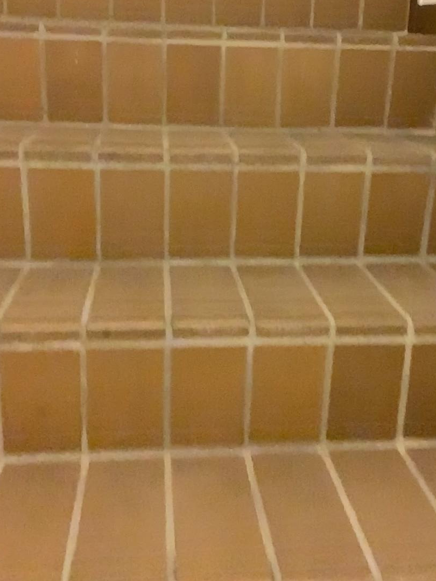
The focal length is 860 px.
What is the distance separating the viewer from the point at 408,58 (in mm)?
1546

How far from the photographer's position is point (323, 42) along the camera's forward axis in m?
1.53

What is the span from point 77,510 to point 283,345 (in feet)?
1.06

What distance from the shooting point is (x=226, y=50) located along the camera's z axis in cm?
152

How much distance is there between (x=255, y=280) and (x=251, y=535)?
0.43 metres

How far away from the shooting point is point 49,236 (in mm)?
1325

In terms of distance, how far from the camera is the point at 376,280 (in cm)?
133

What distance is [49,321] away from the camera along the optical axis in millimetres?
1149

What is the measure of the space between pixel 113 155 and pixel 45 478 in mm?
491

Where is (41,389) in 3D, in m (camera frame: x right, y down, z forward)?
(-0.22, 0.12, 1.11)

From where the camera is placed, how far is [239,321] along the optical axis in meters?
1.15

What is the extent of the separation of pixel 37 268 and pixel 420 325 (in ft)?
1.91

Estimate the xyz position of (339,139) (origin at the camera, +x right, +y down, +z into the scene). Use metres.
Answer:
(0.20, -0.25, 1.42)

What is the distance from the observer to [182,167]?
4.27 ft

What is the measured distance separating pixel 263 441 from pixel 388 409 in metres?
0.18

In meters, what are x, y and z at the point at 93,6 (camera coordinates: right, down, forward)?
(-0.25, -0.57, 1.70)

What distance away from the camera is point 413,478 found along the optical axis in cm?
109
